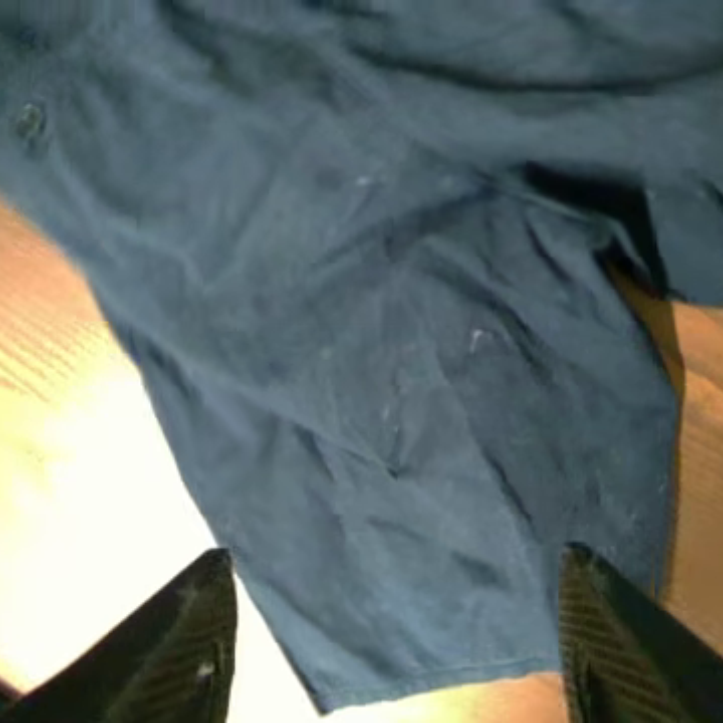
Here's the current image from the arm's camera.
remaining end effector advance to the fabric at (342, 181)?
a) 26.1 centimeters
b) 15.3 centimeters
a
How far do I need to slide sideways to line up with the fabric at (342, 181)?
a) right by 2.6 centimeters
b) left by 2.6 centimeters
b
